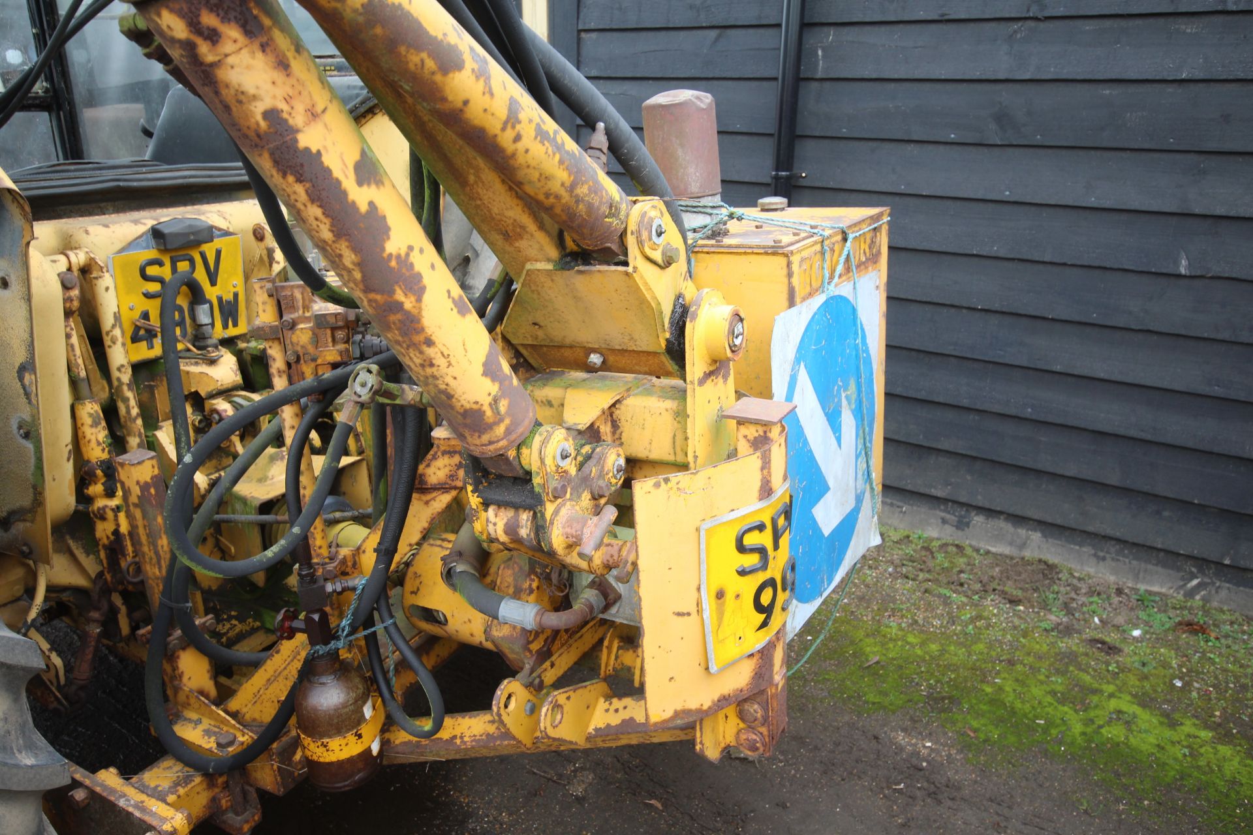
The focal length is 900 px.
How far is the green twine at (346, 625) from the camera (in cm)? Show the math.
Opposite edges: (369, 578), (310, 659)
Physical size ≈ 21.2 cm
Apparent size = √((369 - 310)² + (659 - 578)²) = 100 px
Distance = focal length × physical size / apparent size = 900 × 21.2 / 100 = 190.8 cm
